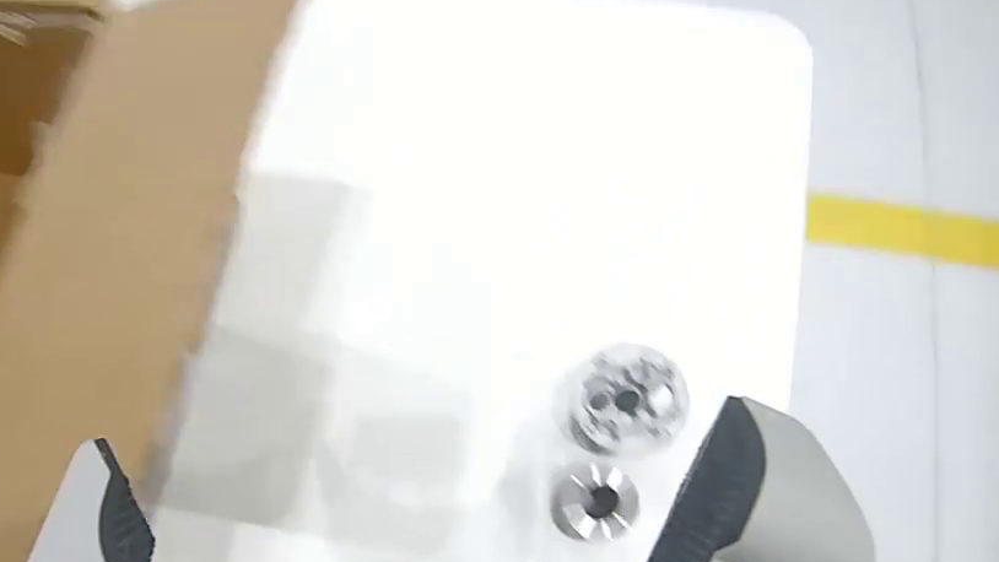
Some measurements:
* **the metal bushing at column 590, row 500 real width:** 0.05 m.
* **the metal bushing at column 590, row 500 distance from viewpoint:** 0.34 m.
